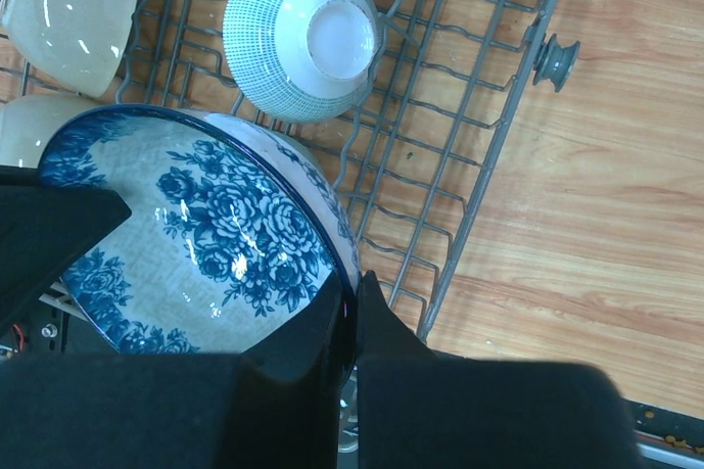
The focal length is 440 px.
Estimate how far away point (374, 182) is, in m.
0.350
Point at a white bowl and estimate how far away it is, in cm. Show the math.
Location: (64, 18)
Opposite edges: (9, 37), (127, 37)
Size in pixels = 127 − 9 = 118 px
Actual size ≈ 7.9 cm
Distance = focal length × actual size ÷ size in pixels = 440 × 7.9 ÷ 118 = 29.5 cm
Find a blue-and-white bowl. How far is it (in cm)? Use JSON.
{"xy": [301, 35], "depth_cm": 25.5}
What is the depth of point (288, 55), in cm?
26.2
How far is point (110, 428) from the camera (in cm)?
3.0
